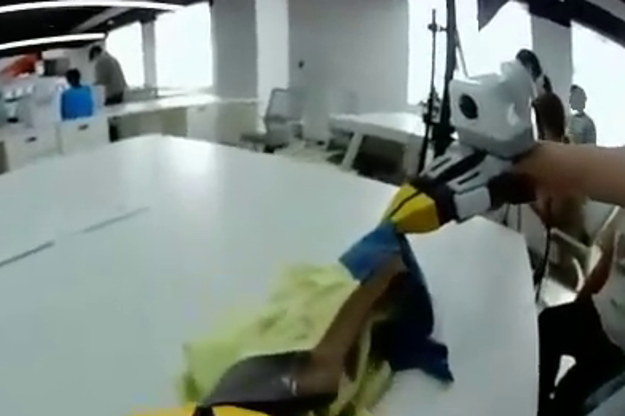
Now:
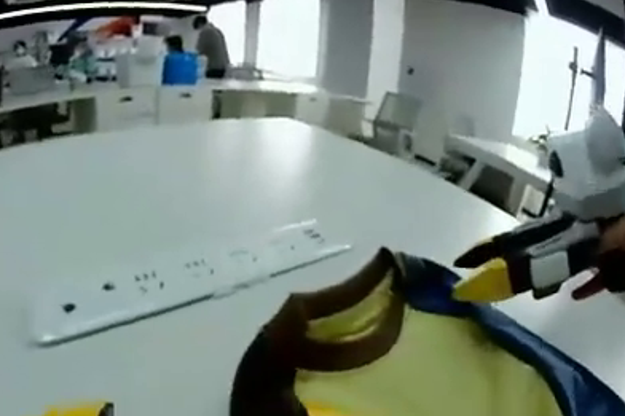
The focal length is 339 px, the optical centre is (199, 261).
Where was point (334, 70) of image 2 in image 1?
[224, 77]
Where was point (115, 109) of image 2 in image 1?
[23, 150]
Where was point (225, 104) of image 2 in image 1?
[123, 129]
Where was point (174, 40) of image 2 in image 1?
[72, 74]
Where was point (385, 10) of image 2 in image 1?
[268, 11]
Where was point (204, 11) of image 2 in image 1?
[102, 38]
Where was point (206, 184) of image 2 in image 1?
[68, 194]
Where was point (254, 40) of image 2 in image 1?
[151, 59]
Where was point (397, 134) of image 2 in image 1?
[287, 125]
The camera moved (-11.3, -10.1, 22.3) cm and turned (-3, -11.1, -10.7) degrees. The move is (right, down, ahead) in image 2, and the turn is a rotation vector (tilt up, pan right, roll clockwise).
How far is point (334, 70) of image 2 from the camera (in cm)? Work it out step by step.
In image 1: (224, 77)
Lens distortion: too large to triangulate
Depth by eye ≈ 357.5 cm
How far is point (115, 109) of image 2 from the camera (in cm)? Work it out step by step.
In image 1: (23, 150)
Lens distortion: too large to triangulate
Depth by eye ≈ 189.2 cm
